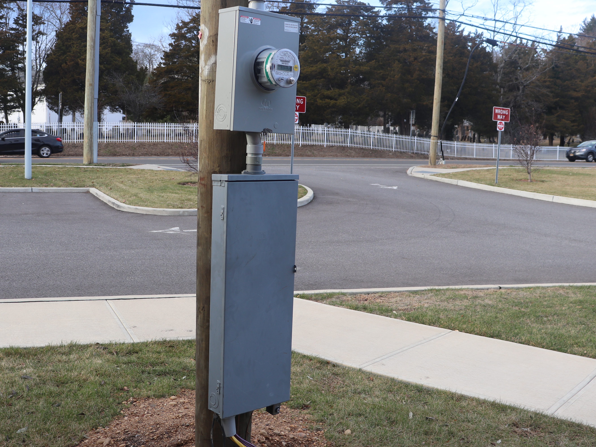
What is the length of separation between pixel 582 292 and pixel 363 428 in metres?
4.93

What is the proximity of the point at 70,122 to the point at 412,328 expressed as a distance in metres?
45.8

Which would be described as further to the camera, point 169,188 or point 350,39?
point 350,39

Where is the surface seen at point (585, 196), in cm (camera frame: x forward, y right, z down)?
(1954, 882, -85)

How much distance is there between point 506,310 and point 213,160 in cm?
482

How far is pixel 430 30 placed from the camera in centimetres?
4936

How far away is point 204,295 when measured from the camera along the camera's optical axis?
9.64ft

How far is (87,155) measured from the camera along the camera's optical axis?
22.4m

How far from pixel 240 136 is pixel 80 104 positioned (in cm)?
4387

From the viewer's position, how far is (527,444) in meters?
3.71

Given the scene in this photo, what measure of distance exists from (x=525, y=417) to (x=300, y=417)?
57.1 inches

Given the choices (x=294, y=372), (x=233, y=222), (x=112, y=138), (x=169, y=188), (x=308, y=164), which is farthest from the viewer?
(x=112, y=138)

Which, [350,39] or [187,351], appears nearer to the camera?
[187,351]

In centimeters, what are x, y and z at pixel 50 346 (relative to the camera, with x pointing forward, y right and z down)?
(483, -201, 99)

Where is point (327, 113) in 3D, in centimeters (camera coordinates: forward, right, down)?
(4594, 216, -828)

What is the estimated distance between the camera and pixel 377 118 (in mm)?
61218

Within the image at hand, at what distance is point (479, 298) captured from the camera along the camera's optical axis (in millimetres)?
7258

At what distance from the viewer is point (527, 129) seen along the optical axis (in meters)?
25.8

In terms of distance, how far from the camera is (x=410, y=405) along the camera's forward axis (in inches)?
164

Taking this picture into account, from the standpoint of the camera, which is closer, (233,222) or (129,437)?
(233,222)

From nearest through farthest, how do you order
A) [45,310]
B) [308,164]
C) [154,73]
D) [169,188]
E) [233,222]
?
[233,222]
[45,310]
[169,188]
[308,164]
[154,73]

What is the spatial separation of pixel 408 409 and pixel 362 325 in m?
1.90

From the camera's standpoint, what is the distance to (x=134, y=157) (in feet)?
104
